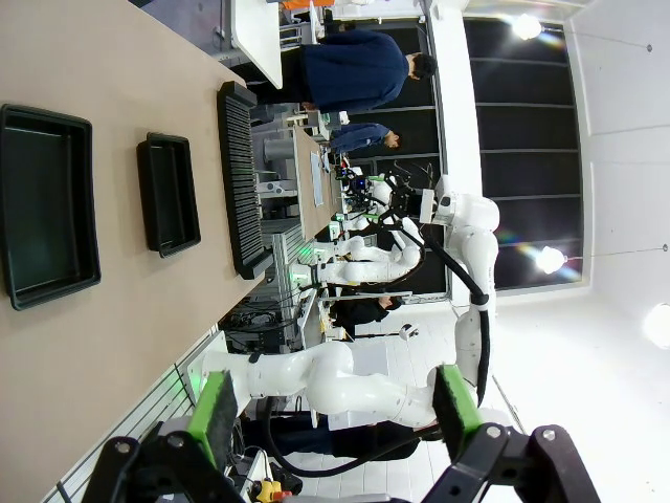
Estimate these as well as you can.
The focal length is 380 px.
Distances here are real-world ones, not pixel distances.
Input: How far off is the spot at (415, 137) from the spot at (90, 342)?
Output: 5256 mm
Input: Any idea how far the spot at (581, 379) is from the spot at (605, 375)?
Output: 295 mm
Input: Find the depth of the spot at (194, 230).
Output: 649 mm
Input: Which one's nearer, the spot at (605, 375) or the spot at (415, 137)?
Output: the spot at (605, 375)
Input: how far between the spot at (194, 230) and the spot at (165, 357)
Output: 232 mm
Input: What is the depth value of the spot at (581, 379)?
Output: 3232 mm
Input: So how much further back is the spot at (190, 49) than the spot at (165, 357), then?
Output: 98 mm
